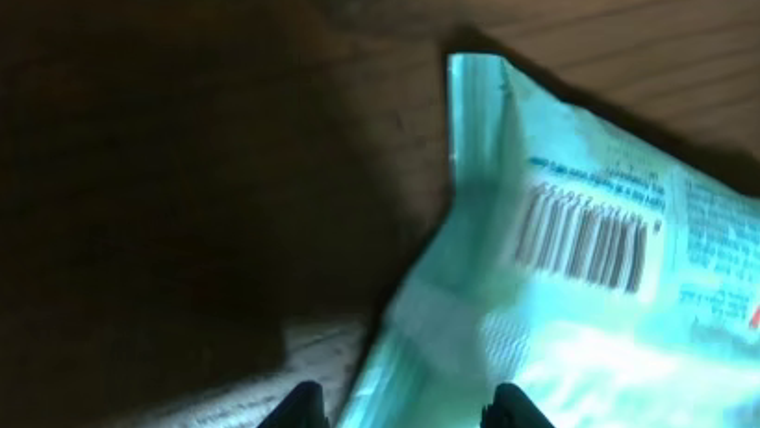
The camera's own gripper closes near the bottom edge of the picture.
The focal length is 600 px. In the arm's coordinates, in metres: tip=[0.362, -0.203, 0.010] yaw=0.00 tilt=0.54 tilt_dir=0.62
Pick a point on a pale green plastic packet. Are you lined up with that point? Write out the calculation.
Pale green plastic packet: at (608, 278)
Where the gripper would land: (360, 378)
Gap right in the image ~ 0.046 m
Gap up in the image ~ 0.017 m
Image right, in the arm's axes = (cos(yaw), sin(yaw)) = (cos(0.00), sin(0.00)) = (1.000, 0.000)
Image up, in the arm's axes = (-sin(yaw), cos(yaw)) = (0.000, 1.000)
Move = gap right * image right + gap up * image up = 0.046 * (1.000, 0.000) + 0.017 * (0.000, 1.000) = (0.046, 0.017) m
Goal = tip + move = (0.362, -0.203) + (0.046, 0.017) = (0.408, -0.186) m
Distance to move = sqrt(0.046**2 + 0.017**2) = 0.049 m
Lined up (within 0.02 m)? 0.049 >= 0.02, so no
